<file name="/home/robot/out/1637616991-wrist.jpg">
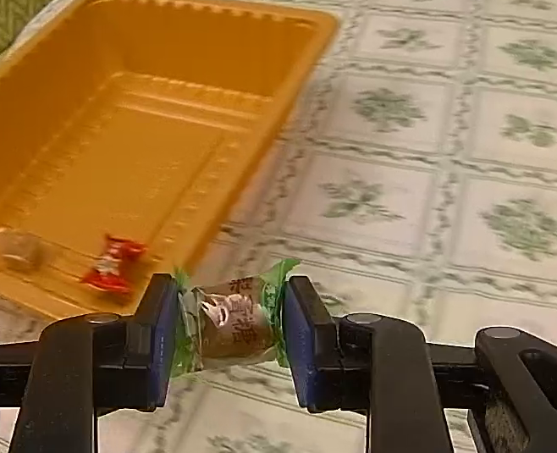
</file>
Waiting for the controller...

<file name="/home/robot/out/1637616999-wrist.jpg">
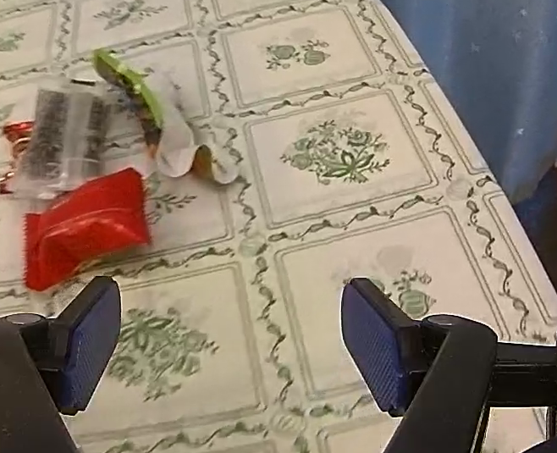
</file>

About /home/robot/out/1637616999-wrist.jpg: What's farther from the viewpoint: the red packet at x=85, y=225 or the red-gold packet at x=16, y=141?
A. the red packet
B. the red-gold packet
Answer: B. the red-gold packet
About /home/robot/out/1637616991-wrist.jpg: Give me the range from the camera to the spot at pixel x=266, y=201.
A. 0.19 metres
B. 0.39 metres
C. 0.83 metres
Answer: B. 0.39 metres
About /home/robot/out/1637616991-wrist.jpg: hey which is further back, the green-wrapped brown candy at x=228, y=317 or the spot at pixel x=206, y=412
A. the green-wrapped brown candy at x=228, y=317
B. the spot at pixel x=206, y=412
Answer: B. the spot at pixel x=206, y=412
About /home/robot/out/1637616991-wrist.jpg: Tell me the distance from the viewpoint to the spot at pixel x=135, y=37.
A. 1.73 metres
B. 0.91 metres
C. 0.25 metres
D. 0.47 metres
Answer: D. 0.47 metres
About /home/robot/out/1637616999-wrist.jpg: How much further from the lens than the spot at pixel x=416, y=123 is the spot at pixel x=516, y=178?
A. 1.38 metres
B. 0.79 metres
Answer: B. 0.79 metres
